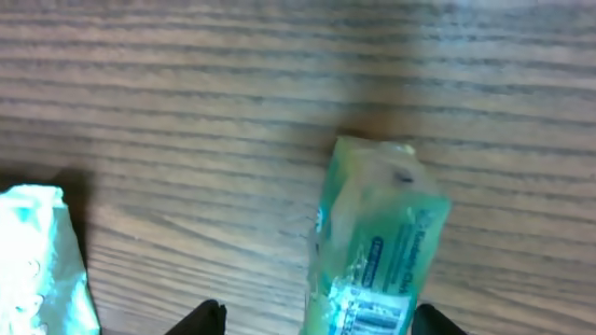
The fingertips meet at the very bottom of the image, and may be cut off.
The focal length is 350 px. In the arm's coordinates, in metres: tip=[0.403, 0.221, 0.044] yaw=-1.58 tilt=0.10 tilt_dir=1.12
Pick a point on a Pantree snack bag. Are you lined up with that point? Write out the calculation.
Pantree snack bag: pixel (42, 322)
Going straight down, the gripper lands at: (339, 234)
Gap right in the picture ≈ -0.123 m
Gap up in the picture ≈ -0.038 m
Picture right, in the arm's axes = (cos(yaw), sin(yaw)) = (cos(-1.58), sin(-1.58)) = (-0.009, -1.000)
Picture up, in the arm's axes = (-sin(yaw), cos(yaw)) = (1.000, -0.009)
Move = gap right × picture right + gap up × picture up = -0.123 × (-0.009, -1.000) + (-0.038) × (1.000, -0.009) = (-0.037, 0.123) m
New position = tip + move = (0.403, 0.221) + (-0.037, 0.123) = (0.366, 0.344) m
Length of the move = √((-0.037)² + 0.123²) = 0.128 m
Lined up (within 0.02 m)? 0.128 ≥ 0.02, so no
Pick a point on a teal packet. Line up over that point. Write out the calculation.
Teal packet: pixel (385, 208)
Going straight down, the gripper lands at: (339, 234)
Gap right in the picture ≈ 0.013 m
Gap up in the picture ≈ 0.036 m
Picture right, in the arm's axes = (cos(yaw), sin(yaw)) = (cos(-1.58), sin(-1.58)) = (-0.009, -1.000)
Picture up, in the arm's axes = (-sin(yaw), cos(yaw)) = (1.000, -0.009)
Move = gap right × picture right + gap up × picture up = 0.013 × (-0.009, -1.000) + 0.036 × (1.000, -0.009) = (0.036, -0.013) m
New position = tip + move = (0.403, 0.221) + (0.036, -0.013) = (0.439, 0.208) m
Length of the move = √(0.036² + (-0.013)²) = 0.038 m
Lined up before the move (within 0.02 m)? 0.038 ≥ 0.02, so no
